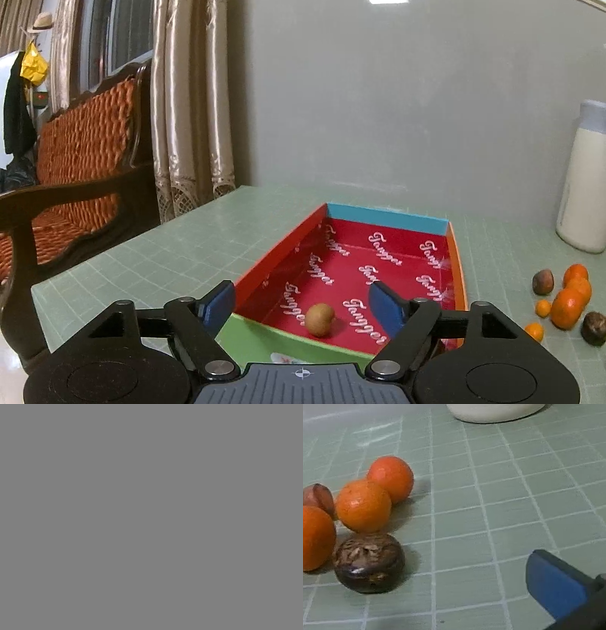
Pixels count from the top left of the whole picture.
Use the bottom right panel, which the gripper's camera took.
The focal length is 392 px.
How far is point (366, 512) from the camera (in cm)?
26.1
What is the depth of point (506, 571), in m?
0.21
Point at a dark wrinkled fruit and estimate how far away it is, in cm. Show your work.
Position in the image: (369, 562)
Endpoints: (333, 566), (405, 561)
Span in pixels = sqrt((405 - 333)**2 + (566 - 561)**2) = 72 px
True span ~ 4.1 cm
Depth = focal length * true span / span in pixels = 392 * 4.1 / 72 = 22.3 cm
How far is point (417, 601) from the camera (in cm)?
20.2
